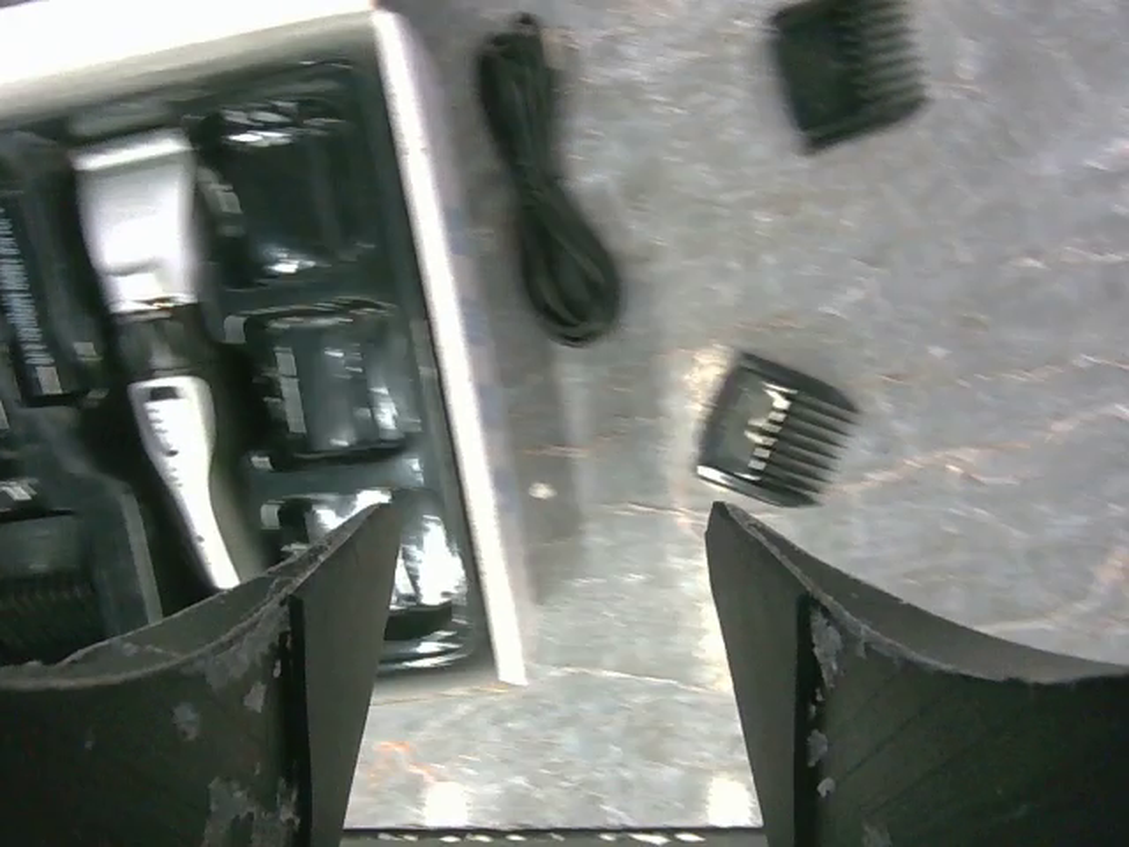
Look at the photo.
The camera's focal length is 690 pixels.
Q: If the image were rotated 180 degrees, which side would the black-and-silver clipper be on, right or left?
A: right
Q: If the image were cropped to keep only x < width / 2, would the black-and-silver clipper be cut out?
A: no
